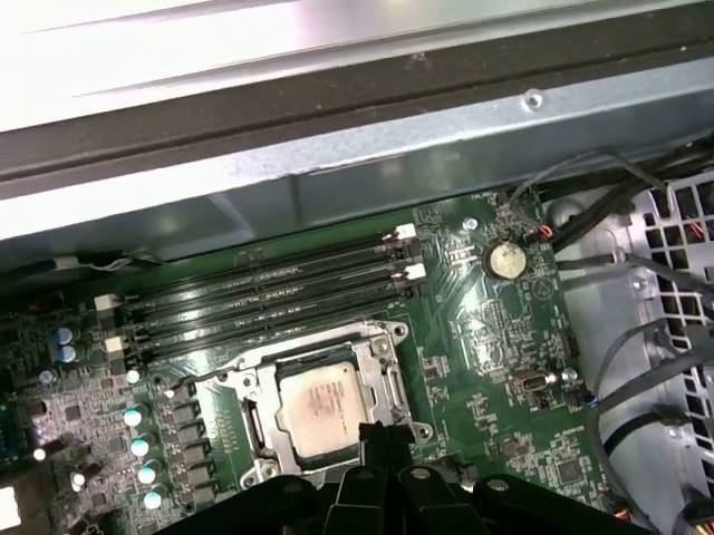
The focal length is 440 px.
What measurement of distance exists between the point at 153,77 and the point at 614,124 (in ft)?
0.76

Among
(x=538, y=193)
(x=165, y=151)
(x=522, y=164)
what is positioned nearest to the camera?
(x=165, y=151)

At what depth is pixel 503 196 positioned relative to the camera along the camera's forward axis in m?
0.24

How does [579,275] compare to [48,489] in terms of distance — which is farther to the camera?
[579,275]

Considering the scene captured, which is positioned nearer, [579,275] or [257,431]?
[257,431]

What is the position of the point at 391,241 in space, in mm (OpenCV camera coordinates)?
(18, -17, 231)

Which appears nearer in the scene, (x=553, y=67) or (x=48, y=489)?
(x=553, y=67)

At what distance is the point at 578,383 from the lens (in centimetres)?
24.4

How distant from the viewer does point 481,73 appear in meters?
0.09

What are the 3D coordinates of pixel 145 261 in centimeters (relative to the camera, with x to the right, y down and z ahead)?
(-10.5, -0.6, 21.7)

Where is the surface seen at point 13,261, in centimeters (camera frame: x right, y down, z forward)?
(-12.4, -0.4, 15.8)

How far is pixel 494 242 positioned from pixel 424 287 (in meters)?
0.05

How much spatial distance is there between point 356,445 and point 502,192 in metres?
0.15

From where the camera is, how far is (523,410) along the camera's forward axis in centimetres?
24.1

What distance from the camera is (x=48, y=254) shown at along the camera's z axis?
0.17 m

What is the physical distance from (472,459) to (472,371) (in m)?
0.05

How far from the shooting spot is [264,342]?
0.745ft

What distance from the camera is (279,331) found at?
8.97 inches

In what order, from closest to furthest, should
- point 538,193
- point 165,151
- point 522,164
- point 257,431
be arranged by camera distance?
1. point 165,151
2. point 522,164
3. point 257,431
4. point 538,193

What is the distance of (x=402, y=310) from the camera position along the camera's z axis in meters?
0.24

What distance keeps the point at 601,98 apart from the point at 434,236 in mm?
149

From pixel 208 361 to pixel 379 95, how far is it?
0.18m

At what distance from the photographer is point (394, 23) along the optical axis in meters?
0.26
